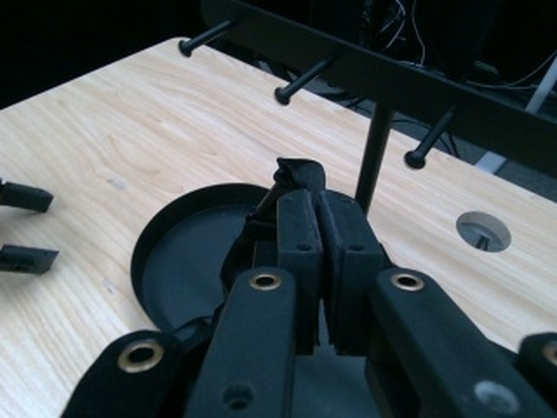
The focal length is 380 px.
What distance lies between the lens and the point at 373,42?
5.503 feet

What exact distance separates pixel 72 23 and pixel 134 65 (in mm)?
642

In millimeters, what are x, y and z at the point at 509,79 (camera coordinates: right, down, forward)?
(1067, -600, 1723)

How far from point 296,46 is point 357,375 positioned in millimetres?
218

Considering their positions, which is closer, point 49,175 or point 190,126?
point 49,175

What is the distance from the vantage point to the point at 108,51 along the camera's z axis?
1.14 meters

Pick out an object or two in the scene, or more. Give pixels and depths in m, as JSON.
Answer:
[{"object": "rack bar", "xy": [439, 79], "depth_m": 0.164}]

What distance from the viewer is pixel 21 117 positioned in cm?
47.7

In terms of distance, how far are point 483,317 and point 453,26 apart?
1.51 m

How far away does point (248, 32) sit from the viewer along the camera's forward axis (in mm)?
215

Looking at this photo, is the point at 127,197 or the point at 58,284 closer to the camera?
the point at 58,284

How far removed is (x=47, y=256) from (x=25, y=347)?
0.07m

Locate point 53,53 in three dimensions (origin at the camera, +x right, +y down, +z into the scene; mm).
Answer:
(-608, -421, 1022)

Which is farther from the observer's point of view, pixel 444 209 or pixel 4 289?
pixel 444 209

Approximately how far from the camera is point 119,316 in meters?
0.30

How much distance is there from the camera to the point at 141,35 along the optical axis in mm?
1200

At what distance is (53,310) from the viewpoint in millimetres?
302

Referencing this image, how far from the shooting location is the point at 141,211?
372 mm
